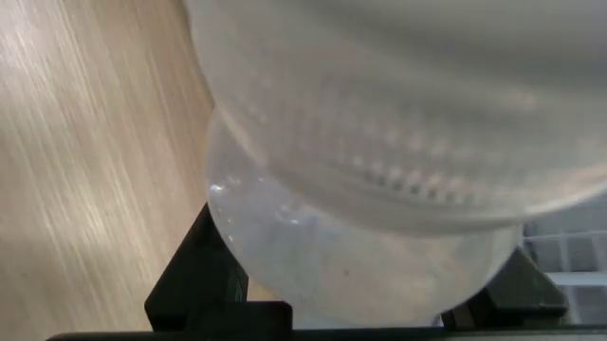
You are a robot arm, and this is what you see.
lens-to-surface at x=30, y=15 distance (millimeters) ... 296
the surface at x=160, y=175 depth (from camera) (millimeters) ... 361
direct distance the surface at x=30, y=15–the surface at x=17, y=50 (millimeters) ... 42
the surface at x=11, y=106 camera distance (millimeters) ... 270
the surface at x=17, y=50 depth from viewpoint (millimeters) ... 282
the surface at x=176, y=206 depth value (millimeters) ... 368
